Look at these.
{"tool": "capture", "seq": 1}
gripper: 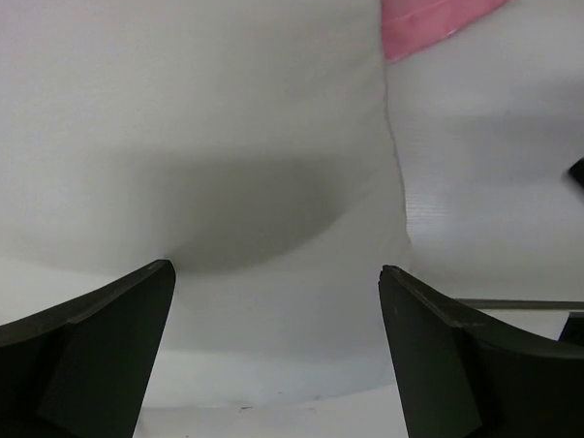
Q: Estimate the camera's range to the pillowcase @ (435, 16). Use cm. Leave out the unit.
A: 28
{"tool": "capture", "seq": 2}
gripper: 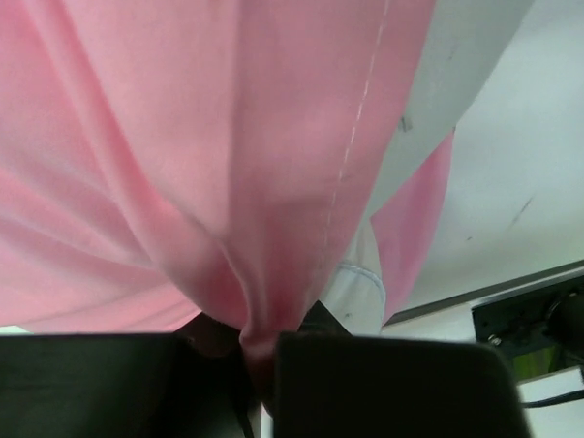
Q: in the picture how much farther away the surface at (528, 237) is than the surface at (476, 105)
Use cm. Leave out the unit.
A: 5
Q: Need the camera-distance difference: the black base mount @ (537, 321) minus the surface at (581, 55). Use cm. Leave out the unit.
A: 7
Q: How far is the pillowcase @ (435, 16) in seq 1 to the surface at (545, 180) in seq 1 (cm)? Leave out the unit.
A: 18
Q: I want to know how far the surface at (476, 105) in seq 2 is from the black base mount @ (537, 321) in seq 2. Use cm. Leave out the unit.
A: 24
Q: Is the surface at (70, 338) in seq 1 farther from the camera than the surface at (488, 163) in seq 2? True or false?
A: False
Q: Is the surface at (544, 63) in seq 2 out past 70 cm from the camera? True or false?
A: False
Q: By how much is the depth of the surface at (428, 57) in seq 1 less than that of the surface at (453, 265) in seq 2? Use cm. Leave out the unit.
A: 8
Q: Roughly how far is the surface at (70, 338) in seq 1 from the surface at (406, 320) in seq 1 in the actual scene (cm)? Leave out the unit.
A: 9
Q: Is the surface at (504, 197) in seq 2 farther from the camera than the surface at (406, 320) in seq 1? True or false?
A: True
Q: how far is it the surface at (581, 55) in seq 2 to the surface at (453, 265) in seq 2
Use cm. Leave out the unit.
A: 21
